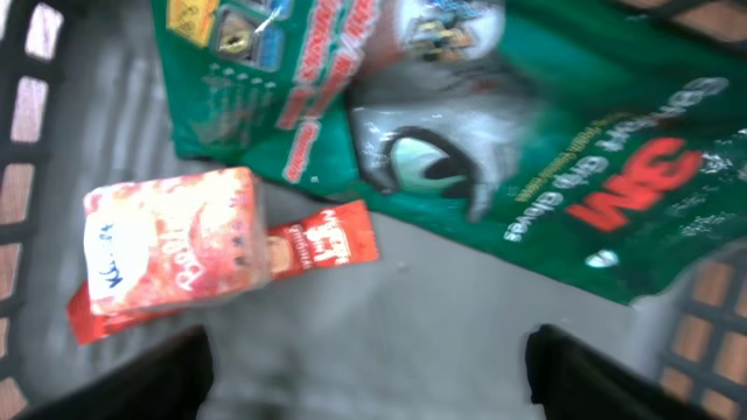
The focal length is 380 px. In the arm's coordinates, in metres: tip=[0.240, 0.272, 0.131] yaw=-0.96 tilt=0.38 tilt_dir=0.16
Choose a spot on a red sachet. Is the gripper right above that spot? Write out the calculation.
Red sachet: pixel (333, 238)
Going straight down, the gripper lands at: (338, 255)
Error right in the image: about -0.002 m
Error up in the image: about 0.009 m
Image right, in the arm's axes = (cos(yaw), sin(yaw)) = (cos(-0.96), sin(-0.96)) = (0.574, -0.819)
Image up, in the arm's axes = (-sin(yaw), cos(yaw)) = (0.819, 0.574)
Move = error right * image right + error up * image up = -0.002 * (0.574, -0.819) + 0.009 * (0.819, 0.574) = (0.006, 0.007) m
Target = tip + move = (0.240, 0.272) + (0.006, 0.007) = (0.246, 0.279) m
Length of the move = sqrt(0.006^2 + 0.007^2) = 0.009 m
Lined up (within 0.02 m)? 0.009 < 0.02, so yes
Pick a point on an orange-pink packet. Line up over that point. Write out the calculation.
Orange-pink packet: pixel (175, 252)
Going straight down, the gripper lands at: (338, 255)
Error right in the image: about -0.071 m
Error up in the image: about 0.008 m
Image right, in the arm's axes = (cos(yaw), sin(yaw)) = (cos(-0.96), sin(-0.96)) = (0.574, -0.819)
Image up, in the arm's axes = (-sin(yaw), cos(yaw)) = (0.819, 0.574)
Move = error right * image right + error up * image up = -0.071 * (0.574, -0.819) + 0.008 * (0.819, 0.574) = (-0.034, 0.063) m
Target = tip + move = (0.240, 0.272) + (-0.034, 0.063) = (0.206, 0.335) m
Length of the move = sqrt((-0.034)^2 + 0.063^2) = 0.072 m
Already lined up (within 0.02 m)? 0.072 >= 0.02, so no
